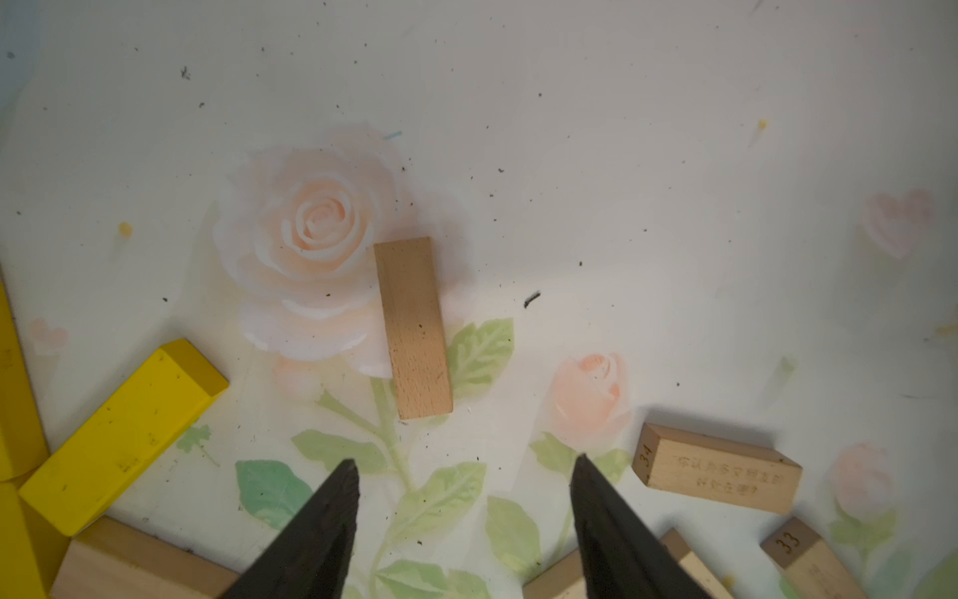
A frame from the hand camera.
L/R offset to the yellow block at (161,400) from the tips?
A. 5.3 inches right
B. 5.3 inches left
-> B
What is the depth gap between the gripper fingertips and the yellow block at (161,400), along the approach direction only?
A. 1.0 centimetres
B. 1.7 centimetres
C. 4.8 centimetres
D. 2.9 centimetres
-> C
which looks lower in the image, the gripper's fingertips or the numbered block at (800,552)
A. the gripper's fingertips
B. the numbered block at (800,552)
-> B
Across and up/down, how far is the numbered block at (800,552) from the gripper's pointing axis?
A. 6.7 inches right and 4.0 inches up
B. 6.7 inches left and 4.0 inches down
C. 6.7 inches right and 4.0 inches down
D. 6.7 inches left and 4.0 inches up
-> C
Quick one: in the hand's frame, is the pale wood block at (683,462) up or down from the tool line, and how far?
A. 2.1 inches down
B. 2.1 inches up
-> A
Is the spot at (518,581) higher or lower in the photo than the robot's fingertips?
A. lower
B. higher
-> A
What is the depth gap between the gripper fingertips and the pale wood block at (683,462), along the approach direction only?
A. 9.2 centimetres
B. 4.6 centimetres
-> B
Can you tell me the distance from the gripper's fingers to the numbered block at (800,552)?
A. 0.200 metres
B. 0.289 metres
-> A
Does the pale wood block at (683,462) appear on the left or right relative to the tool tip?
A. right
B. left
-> A
